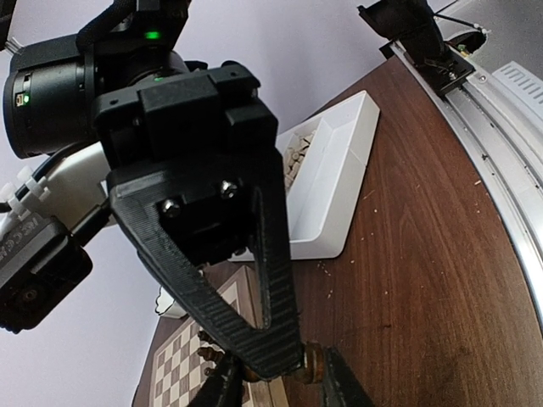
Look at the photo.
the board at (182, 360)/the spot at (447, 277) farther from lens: The board at (182, 360).
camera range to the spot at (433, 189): 10.3 inches.
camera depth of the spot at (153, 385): 15.9 inches.
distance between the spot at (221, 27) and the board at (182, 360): 26.5 inches.
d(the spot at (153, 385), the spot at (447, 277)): 18.9 inches.
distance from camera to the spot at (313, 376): 3.4 inches.
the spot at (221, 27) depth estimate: 21.7 inches.
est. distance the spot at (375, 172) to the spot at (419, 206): 3.9 inches.
